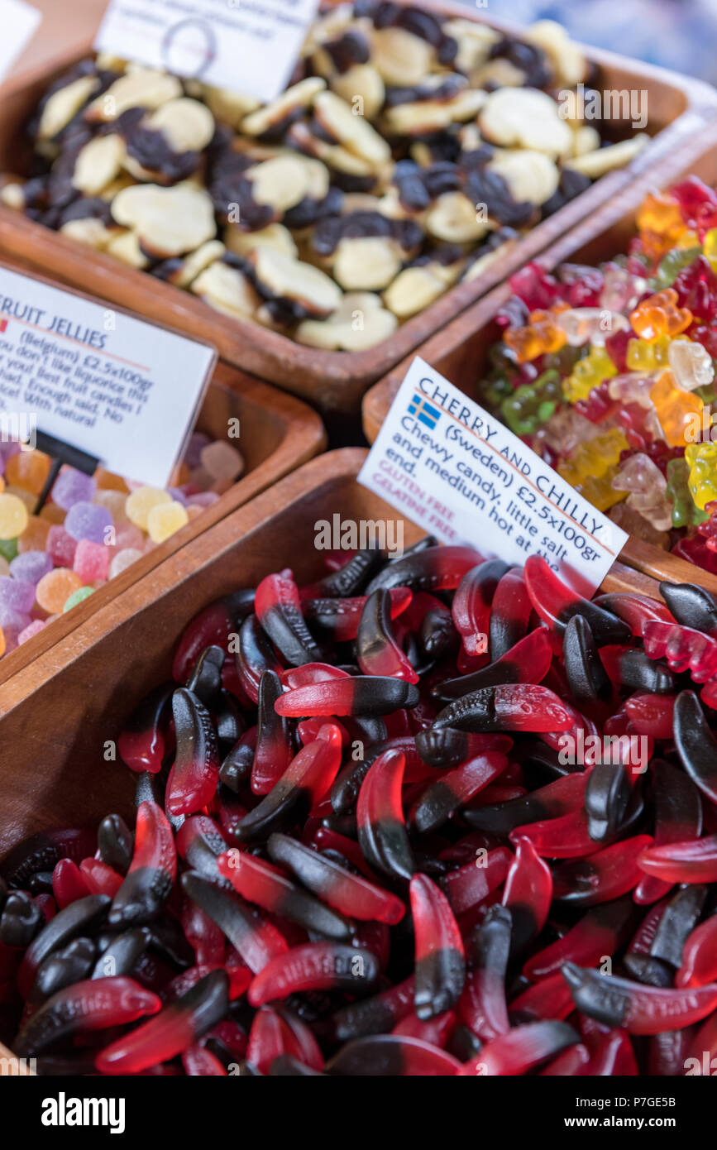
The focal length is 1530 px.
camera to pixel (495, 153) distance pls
53.6 centimeters
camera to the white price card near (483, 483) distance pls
41.3 centimeters
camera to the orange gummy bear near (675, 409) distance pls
40.9 centimeters
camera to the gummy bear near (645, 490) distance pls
41.1 centimeters
